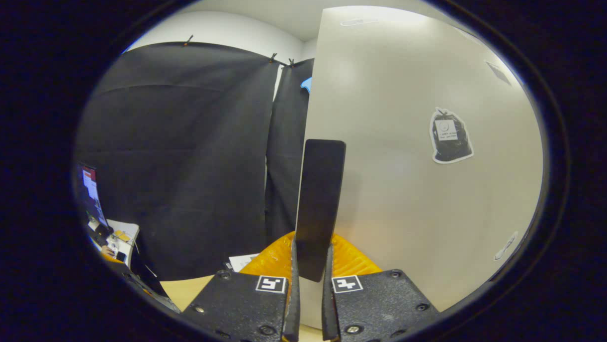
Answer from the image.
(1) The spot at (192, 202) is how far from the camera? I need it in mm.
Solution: I'd say 658 millimeters.
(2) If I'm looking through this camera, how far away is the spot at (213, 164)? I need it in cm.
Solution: Roughly 74.1 centimeters from the viewpoint.
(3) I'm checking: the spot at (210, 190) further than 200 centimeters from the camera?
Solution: no
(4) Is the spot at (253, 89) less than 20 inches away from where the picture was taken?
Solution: no
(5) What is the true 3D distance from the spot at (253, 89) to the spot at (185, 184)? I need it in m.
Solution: Straight line: 0.759 meters.
